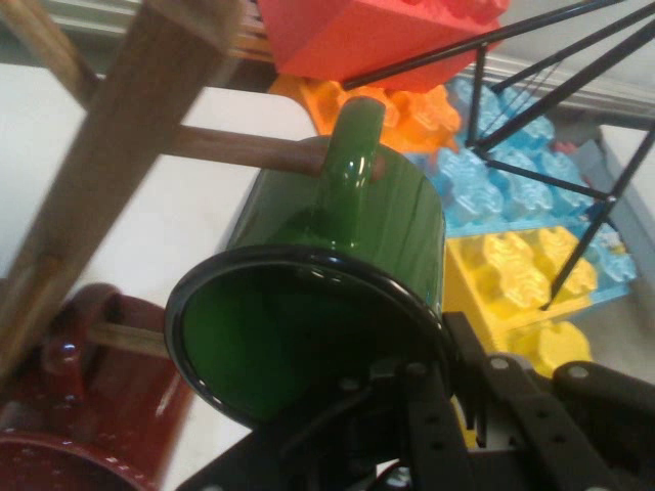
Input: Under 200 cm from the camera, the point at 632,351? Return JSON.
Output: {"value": true}
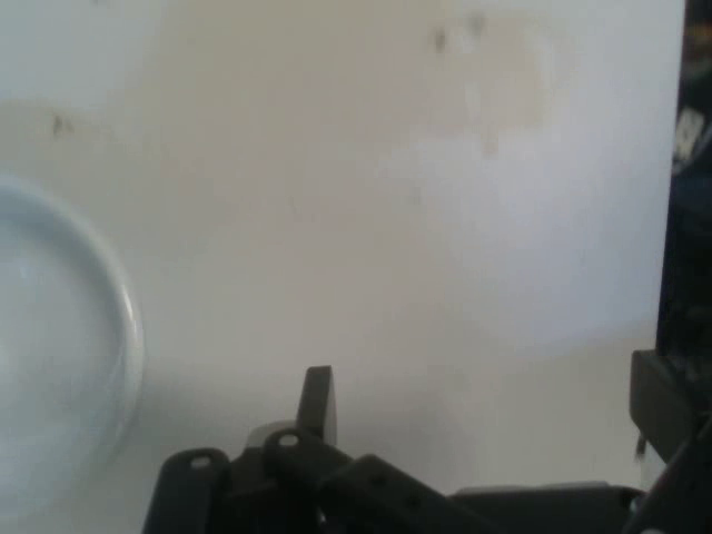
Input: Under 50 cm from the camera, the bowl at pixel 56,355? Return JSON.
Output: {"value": true}
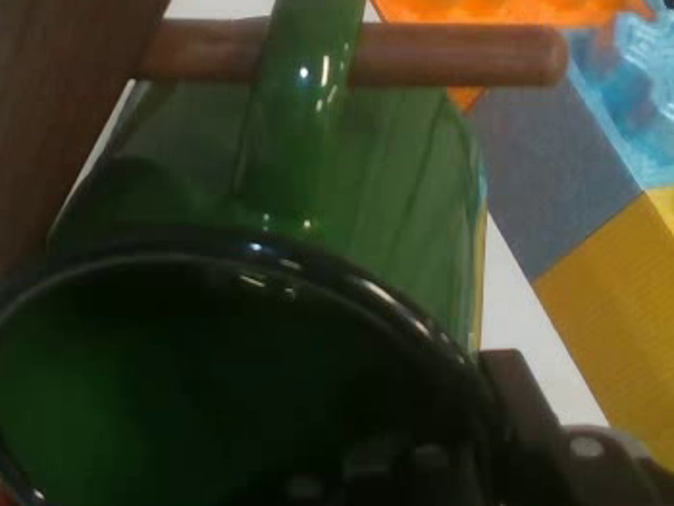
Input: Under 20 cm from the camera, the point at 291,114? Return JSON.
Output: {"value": true}
